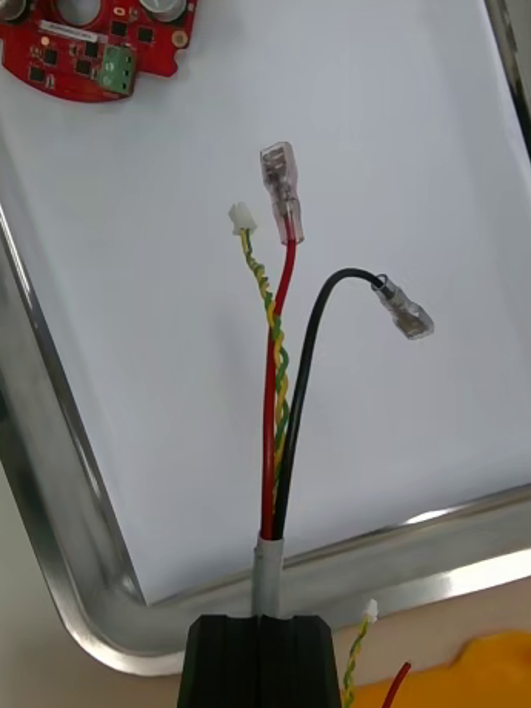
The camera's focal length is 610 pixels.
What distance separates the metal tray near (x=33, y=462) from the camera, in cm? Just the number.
24
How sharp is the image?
It is a little soft, but the wires and their connectors are still clear to see.
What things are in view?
A cable with red, black and twisted yellow-green wires, a red circuit board, a metal tray lined with white, a black gripper, and part of a yellow-orange object with more wires near it.
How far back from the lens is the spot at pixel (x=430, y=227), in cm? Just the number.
25
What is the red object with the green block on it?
It is a circuit board, partly cut off by the edge of the photo.
